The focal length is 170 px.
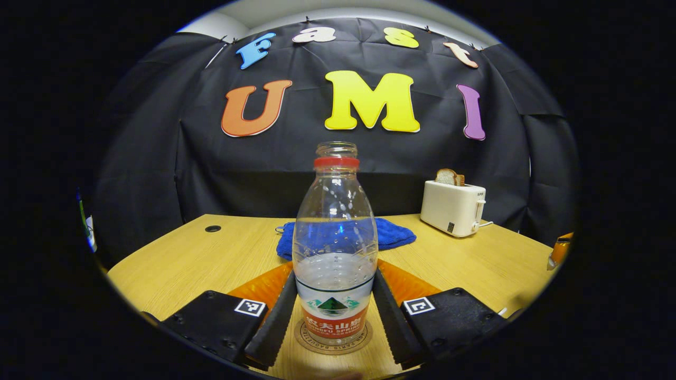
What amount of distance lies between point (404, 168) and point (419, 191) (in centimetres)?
11.5

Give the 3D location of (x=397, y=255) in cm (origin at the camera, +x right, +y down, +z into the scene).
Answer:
(12.7, 15.0, 31.2)

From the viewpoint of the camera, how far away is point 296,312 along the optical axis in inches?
6.10

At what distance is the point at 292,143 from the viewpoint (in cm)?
52.2

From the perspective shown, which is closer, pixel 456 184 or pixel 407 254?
pixel 407 254

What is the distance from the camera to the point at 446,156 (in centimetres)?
51.6

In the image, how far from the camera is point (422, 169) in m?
0.527

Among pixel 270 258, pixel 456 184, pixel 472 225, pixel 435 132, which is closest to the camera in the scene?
pixel 270 258

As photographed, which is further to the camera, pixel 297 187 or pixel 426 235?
pixel 297 187

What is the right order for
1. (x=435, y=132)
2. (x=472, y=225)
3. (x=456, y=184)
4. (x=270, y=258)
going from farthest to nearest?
(x=435, y=132) > (x=456, y=184) > (x=472, y=225) > (x=270, y=258)

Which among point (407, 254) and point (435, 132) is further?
point (435, 132)

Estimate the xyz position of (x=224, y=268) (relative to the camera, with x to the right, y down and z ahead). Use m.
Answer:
(-0.206, 0.160, 0.225)

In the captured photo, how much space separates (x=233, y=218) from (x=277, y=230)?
23.8 centimetres

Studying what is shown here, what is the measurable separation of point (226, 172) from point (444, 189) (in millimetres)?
727

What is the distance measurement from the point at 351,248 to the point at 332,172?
0.169 ft

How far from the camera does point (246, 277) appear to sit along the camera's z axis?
21.6cm

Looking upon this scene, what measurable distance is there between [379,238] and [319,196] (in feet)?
1.008

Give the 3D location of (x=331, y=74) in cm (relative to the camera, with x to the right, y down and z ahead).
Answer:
(-2.3, -51.7, 49.2)

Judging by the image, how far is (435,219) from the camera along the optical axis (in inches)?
17.48

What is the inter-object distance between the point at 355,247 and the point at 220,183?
632 millimetres

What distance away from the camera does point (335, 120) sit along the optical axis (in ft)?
1.695

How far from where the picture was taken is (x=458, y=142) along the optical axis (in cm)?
49.9

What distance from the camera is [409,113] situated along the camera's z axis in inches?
19.64
